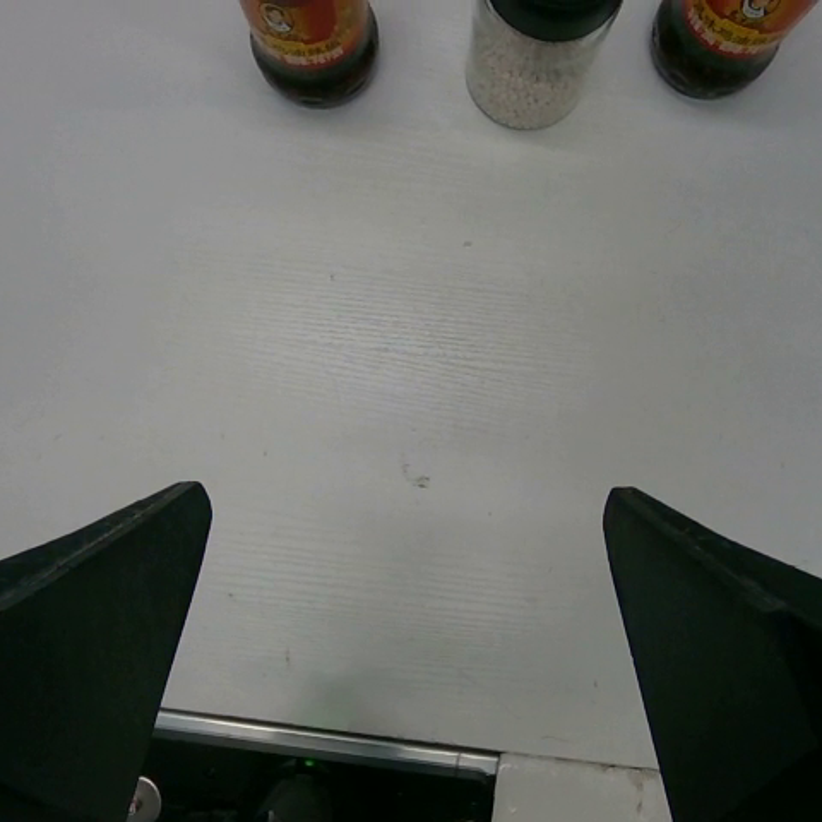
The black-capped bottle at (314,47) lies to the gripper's left.
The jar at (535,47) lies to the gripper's right.
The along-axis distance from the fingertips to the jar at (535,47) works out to 22 cm.
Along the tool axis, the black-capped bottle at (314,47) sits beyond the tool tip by 24 cm.
